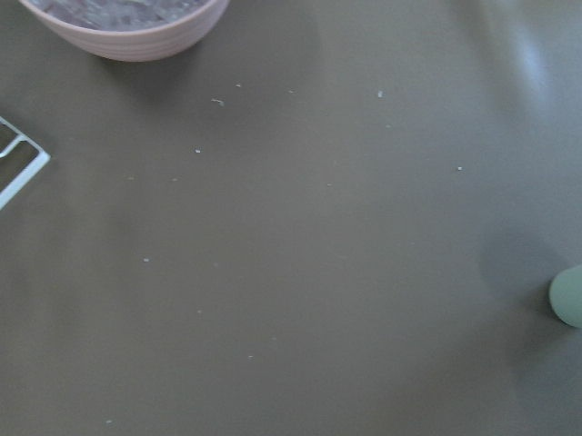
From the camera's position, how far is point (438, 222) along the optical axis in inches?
16.24

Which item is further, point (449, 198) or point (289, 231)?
point (449, 198)

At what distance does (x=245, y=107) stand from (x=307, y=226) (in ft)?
0.431

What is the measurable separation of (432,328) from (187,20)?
0.339 metres

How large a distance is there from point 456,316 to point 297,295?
0.496ft

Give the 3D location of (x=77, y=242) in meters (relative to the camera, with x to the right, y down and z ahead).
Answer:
(-0.184, 0.019, 0.363)

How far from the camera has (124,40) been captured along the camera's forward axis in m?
0.321

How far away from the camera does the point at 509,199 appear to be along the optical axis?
1.407ft

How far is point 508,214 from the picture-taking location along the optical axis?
16.73 inches

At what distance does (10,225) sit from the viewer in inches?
14.12

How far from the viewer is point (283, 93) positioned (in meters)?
0.420

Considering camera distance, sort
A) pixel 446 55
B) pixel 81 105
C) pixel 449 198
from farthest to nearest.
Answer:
pixel 446 55 > pixel 449 198 > pixel 81 105

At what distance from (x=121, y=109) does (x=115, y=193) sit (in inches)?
3.23

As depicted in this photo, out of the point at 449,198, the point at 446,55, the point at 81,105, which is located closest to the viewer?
the point at 81,105

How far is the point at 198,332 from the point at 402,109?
0.966 feet

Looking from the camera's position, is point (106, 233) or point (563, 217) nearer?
point (106, 233)

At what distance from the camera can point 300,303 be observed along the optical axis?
1.238 ft

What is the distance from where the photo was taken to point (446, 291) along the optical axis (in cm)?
39.9

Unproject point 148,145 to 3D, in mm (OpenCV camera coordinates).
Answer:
(-132, -69, 390)

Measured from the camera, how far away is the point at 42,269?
35.5 cm

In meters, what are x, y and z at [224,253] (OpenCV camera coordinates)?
(-0.060, 0.030, 0.378)

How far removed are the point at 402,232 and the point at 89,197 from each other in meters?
0.288

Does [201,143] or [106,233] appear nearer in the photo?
[106,233]
